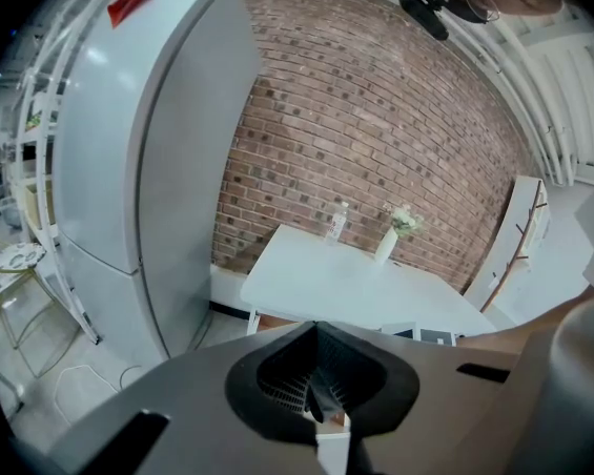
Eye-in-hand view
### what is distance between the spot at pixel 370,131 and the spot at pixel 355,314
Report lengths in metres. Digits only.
0.841

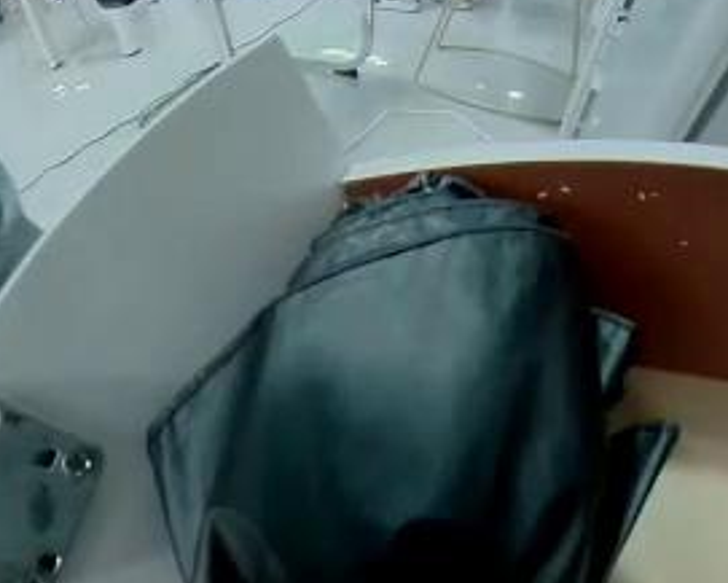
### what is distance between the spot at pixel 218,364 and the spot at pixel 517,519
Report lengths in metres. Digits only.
0.073

